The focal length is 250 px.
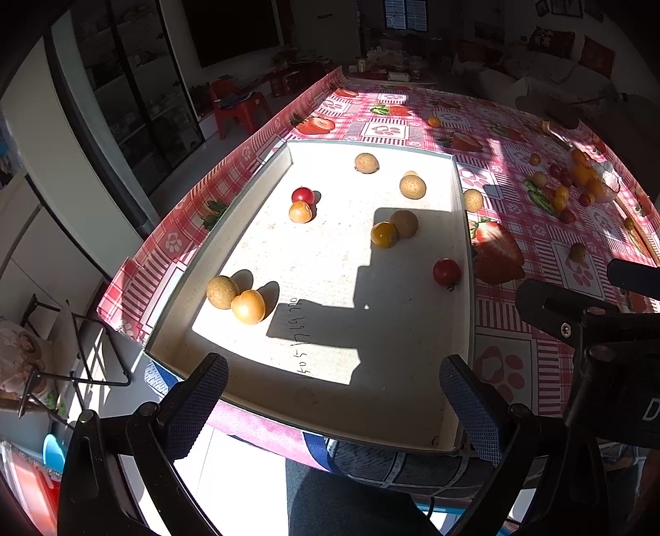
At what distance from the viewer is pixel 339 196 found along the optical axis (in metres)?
0.258

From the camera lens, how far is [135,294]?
0.166 meters

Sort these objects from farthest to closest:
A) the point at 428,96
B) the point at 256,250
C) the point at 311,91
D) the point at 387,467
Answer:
the point at 428,96 → the point at 311,91 → the point at 256,250 → the point at 387,467

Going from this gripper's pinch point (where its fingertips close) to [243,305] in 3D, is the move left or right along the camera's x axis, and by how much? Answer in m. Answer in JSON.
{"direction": "left", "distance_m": 0.060}

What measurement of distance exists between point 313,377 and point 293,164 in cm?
26.7

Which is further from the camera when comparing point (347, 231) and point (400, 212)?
point (347, 231)

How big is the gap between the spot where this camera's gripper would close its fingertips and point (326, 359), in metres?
0.036

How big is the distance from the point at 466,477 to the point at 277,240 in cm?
24.1

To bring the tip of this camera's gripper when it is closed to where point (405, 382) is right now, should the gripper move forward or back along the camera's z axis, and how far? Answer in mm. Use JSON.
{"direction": "forward", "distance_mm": 19}

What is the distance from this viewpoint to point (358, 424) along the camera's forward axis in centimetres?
13.7

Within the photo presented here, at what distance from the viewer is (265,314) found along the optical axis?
0.186 meters

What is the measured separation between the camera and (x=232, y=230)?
227mm

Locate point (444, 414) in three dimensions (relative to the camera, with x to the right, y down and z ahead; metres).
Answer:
(0.070, 0.083, 0.133)

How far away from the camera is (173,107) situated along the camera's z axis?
1291 mm

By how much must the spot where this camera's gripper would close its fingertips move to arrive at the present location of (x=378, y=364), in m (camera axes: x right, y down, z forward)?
(0.030, 0.019, 0.028)

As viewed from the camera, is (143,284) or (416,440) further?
(143,284)

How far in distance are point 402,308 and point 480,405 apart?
11.6 cm

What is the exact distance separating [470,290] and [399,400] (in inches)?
3.31

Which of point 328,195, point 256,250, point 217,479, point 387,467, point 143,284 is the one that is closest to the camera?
point 387,467

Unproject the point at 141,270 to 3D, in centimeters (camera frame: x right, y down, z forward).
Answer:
(-16.1, -1.0, 17.0)

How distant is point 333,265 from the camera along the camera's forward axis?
20.6 cm

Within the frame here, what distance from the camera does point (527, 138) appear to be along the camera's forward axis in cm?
35.5

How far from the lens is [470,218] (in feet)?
0.754

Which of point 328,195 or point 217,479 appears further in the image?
point 217,479

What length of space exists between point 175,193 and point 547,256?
5.840ft

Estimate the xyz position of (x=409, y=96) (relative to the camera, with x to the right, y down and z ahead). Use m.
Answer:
(0.190, -0.458, 0.487)

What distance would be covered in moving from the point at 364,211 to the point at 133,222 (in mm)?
1349
